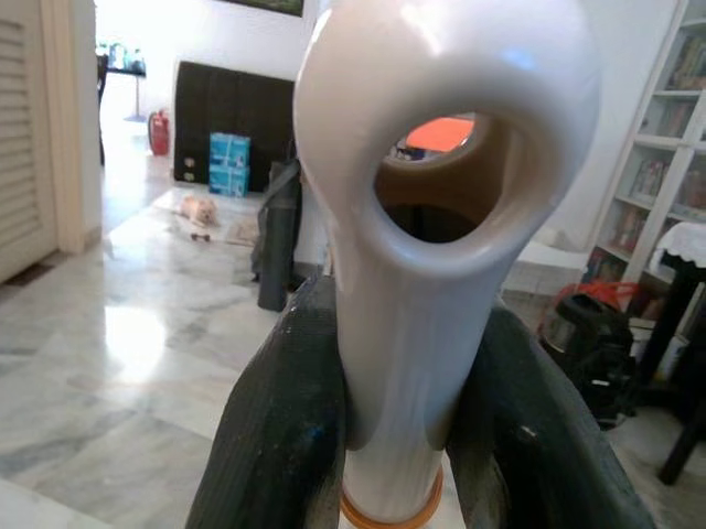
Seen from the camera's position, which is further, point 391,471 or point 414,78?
point 391,471

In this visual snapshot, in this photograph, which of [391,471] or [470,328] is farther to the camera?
[391,471]

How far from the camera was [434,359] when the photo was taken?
0.06m

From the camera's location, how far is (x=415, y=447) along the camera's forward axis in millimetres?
75

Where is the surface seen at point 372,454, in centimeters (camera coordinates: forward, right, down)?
(7.7, 0.2, 3.3)

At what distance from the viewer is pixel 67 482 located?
0.97 metres

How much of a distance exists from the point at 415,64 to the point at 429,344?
0.115 ft

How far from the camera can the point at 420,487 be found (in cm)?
8.9

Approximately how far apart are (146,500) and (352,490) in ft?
3.57

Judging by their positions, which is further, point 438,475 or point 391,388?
point 438,475

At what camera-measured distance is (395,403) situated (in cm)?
6.6

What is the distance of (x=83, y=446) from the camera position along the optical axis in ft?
3.44

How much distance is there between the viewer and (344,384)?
0.220 feet

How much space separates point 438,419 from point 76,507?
1.15m

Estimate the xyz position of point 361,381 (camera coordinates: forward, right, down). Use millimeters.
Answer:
(65, 0, 17)

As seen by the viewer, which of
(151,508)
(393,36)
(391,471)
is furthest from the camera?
(151,508)

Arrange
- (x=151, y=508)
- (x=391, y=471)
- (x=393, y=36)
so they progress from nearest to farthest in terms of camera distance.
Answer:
(x=393, y=36)
(x=391, y=471)
(x=151, y=508)

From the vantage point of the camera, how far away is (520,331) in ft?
0.25

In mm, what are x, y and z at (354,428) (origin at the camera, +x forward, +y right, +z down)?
(72, -1, 26)

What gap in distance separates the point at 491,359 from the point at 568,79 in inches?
1.61

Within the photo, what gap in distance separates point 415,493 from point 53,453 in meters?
1.23

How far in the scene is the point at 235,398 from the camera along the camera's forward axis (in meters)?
0.07
